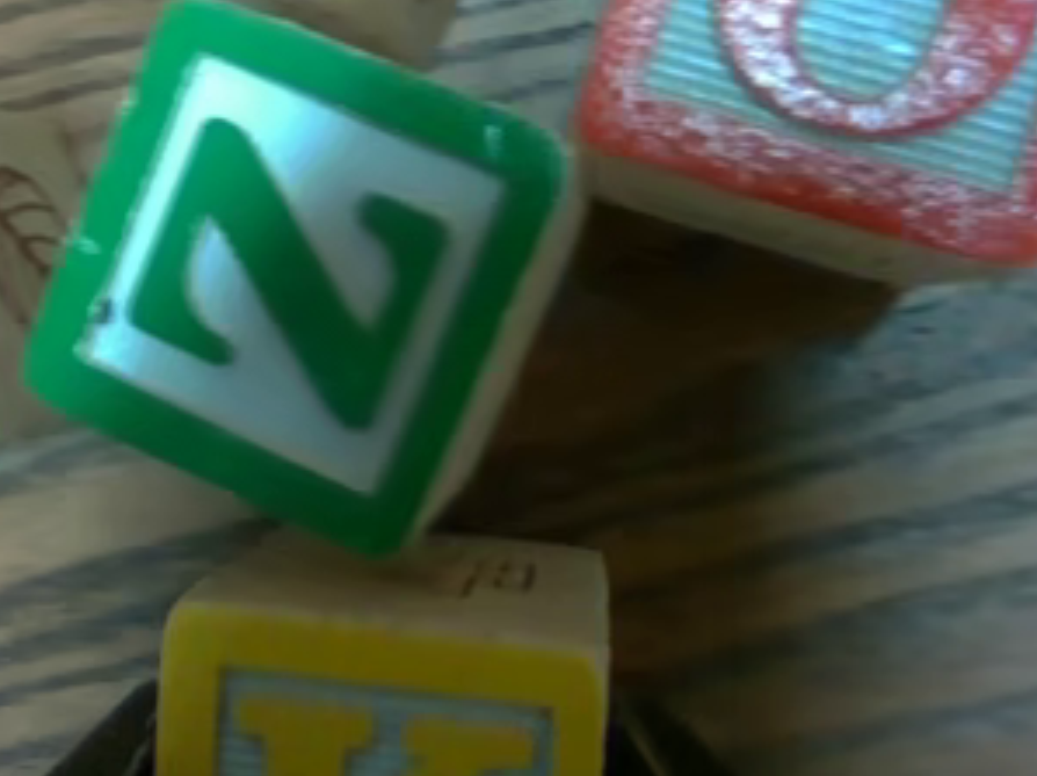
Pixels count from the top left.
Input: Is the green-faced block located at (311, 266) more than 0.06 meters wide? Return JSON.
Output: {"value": false}
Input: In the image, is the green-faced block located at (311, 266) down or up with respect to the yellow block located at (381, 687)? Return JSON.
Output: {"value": "up"}
